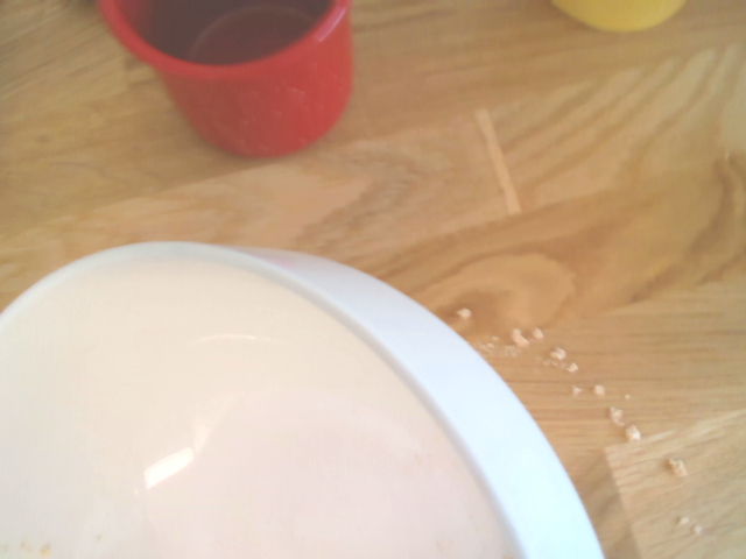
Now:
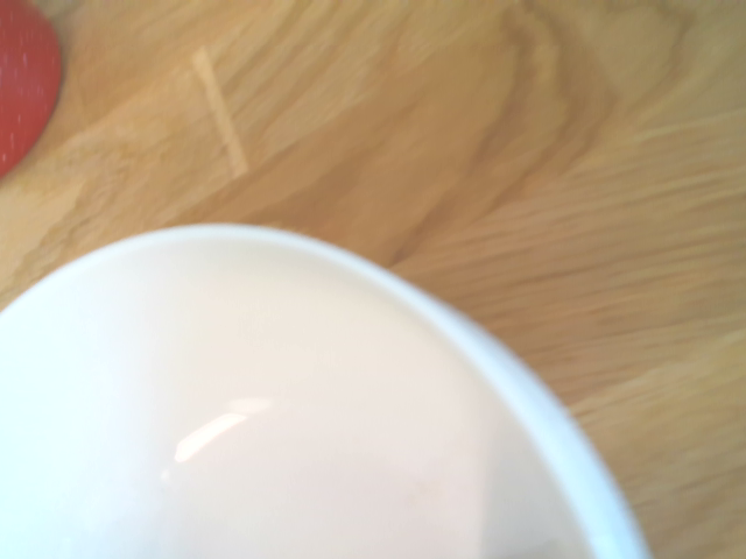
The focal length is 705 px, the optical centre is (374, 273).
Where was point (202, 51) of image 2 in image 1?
[484, 111]
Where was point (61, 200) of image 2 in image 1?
[347, 190]
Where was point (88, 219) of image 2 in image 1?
[374, 211]
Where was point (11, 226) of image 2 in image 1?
[294, 198]
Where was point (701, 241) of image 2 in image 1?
out of view
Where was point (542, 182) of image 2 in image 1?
[733, 275]
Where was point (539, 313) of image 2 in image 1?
[726, 354]
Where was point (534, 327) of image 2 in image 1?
[723, 362]
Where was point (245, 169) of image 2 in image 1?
[518, 210]
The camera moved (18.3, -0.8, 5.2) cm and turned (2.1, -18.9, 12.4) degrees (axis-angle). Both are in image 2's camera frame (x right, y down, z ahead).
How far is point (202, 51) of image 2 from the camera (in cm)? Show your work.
In image 1: (484, 111)
Lens distortion: small
With the camera's turn undone = (484, 111) rotated by (-2.1, 18.9, -12.4) degrees = (700, 74)
Shift in x = 700 − 202 = 498 px
Pixels from centre = 700 − 374 = 326 px
Depth = (focal length × move right − pixels from centre × move ahead) ÷ shift = (705 × 18.3 − 326 × 5.2) ÷ 498 = (12901.5 − 1695.2) ÷ 498 = 11206.3 ÷ 498 = 22.5 cm
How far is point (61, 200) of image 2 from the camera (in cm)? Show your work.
In image 1: (347, 190)
Lens distortion: small
With the camera's turn undone = (347, 190) rotated by (-2.1, 18.9, -12.4) degrees = (568, 196)
Shift in x = 568 − 61 = 507 px
Pixels from centre = 568 − 374 = 194 px
Depth = (focal length × move right − pixels from centre × move ahead) ÷ shift = (705 × 18.3 − 194 × 5.2) ÷ 507 = (12901.5 − 1008.8) ÷ 507 = 11892.7 ÷ 507 = 23.5 cm
